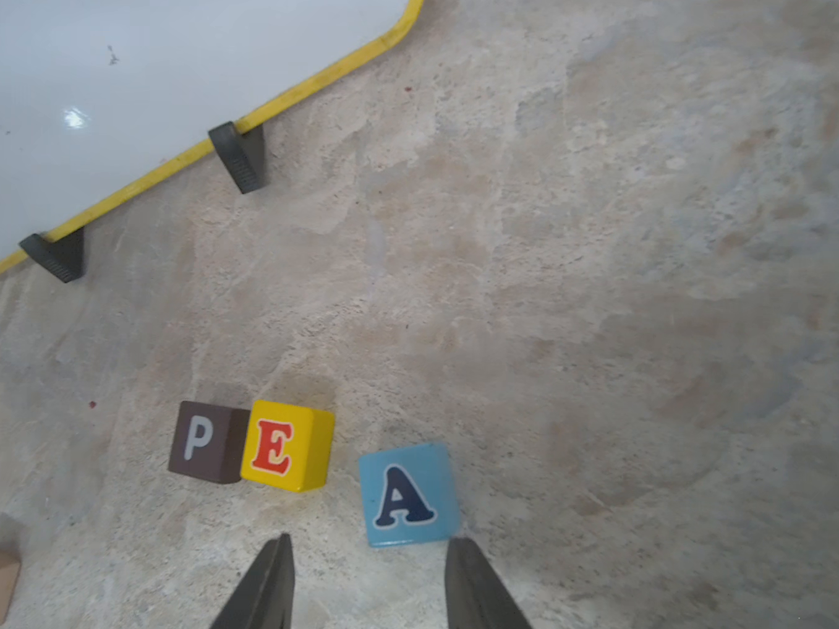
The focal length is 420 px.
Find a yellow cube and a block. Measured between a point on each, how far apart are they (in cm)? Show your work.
Yellow cube: at (290, 433), depth: about 16.4 cm
Block: at (409, 500), depth: about 14.1 cm
Offset across the image: about 4.7 cm
Depth offset = 16.4 - 14.1 = 2.3 cm
Total distance = sqrt(offset across the image^2 + depth offset^2) = sqrt(4.7^2 + 2.3^2) = 5.2 cm
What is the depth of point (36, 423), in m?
0.26
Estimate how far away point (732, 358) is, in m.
0.13
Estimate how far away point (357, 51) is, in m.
0.19
